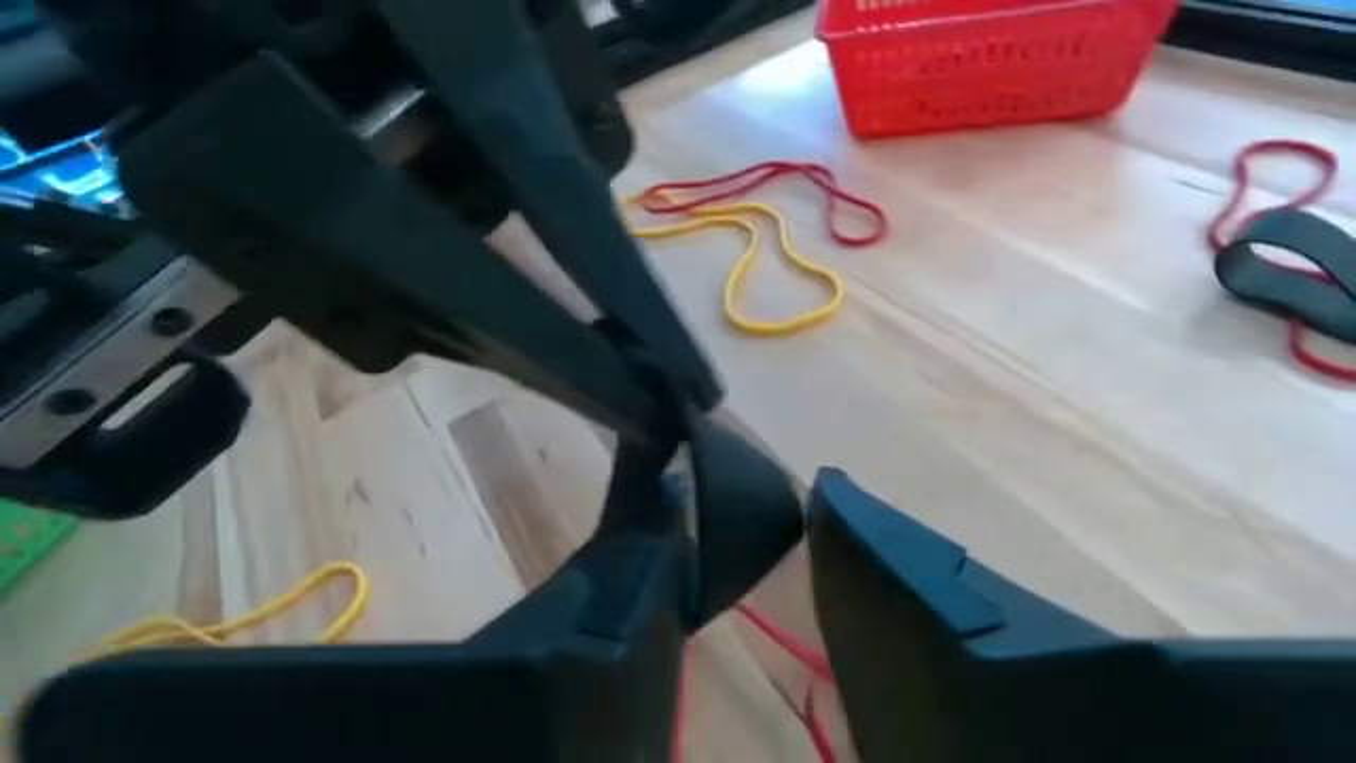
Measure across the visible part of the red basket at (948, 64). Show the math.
Actual size ≈ 13.3 cm
Edge pixels: (833, 68), (1140, 68)
Size in the image = 1140 − 833 = 307 px
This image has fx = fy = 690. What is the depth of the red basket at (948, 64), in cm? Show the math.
Distance from the camera = focal length × actual size / size in the image = 690 × 13.3 / 307 = 29.9 cm
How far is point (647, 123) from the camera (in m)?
0.41
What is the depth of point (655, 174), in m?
0.37
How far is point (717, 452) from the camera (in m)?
0.09
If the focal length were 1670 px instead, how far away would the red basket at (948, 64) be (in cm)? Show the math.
Distance from the camera = focal length × actual size / size in the image = 1670 × 13.3 / 307 = 72.3 cm
